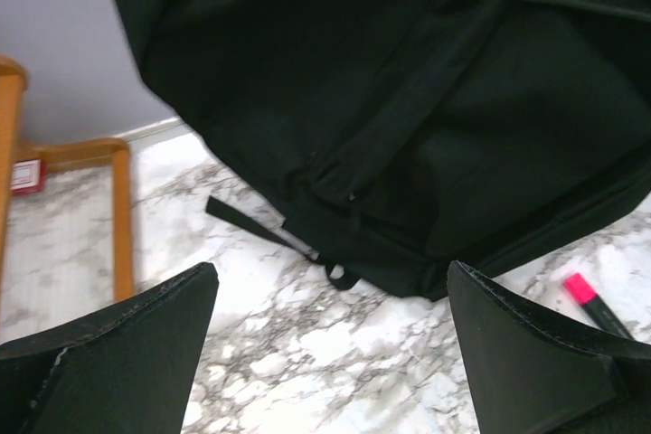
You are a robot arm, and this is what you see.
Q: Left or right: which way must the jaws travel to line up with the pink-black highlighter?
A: right
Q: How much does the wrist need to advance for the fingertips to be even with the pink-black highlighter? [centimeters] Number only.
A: 16.3
